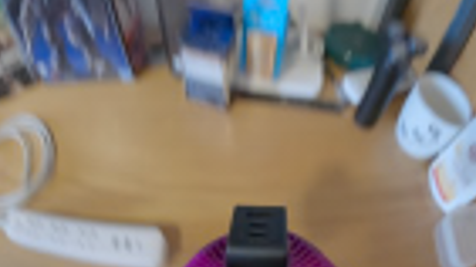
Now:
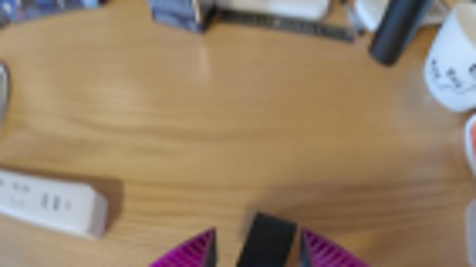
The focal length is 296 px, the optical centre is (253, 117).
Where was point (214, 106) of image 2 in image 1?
[243, 167]
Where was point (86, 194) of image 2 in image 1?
[155, 236]
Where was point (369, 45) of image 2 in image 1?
[354, 115]
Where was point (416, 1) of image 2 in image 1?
[387, 86]
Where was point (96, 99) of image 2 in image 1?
[145, 161]
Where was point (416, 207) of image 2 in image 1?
[394, 230]
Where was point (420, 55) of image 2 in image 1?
[393, 118]
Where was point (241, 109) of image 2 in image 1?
[263, 169]
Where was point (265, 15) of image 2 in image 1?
[274, 96]
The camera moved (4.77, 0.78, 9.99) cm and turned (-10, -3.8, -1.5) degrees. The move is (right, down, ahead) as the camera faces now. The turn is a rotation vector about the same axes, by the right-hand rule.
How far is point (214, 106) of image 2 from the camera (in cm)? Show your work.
Same point in image 1: (243, 167)
Lens distortion: small
Corrected for the turn = (243, 167) rotated by (10, 3.8, 1.5) degrees = (262, 115)
Disparity in x = 262 - 214 = 48 px
Pixels from centre = 262 - 253 = 9 px
Depth = (focal length · move right - pixels from centre · move ahead) / disparity = (296 · 4.77 - 9 · 9.99) / 48 = (1411.92 - 89.91) / 48 = 1322.01 / 48 = 27.5 cm
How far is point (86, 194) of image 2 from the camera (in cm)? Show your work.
Same point in image 1: (155, 236)
Lens distortion: too large to triangulate
Depth ≈ 20.5 cm
